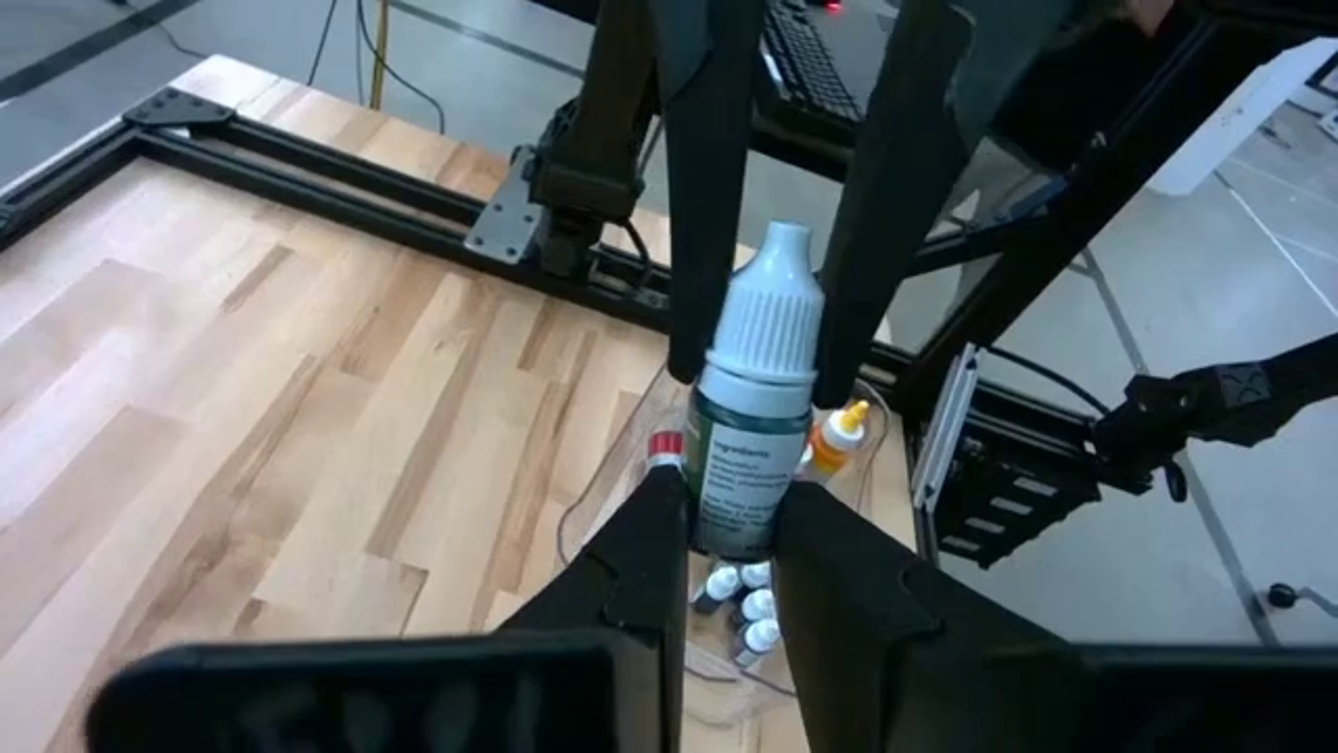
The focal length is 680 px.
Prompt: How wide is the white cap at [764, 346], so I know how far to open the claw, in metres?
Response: That'd be about 0.013 metres.

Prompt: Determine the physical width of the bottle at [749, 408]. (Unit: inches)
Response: 0.6 inches or so.

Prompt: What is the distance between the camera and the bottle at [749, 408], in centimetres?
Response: 8.9 centimetres or so.

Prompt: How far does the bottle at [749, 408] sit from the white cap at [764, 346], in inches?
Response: About 0.3 inches, straight-line.

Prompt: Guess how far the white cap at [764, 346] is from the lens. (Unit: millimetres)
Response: It's roughly 88 millimetres from the lens.

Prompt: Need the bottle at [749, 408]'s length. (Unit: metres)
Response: I make the bottle at [749, 408] about 0.047 metres.

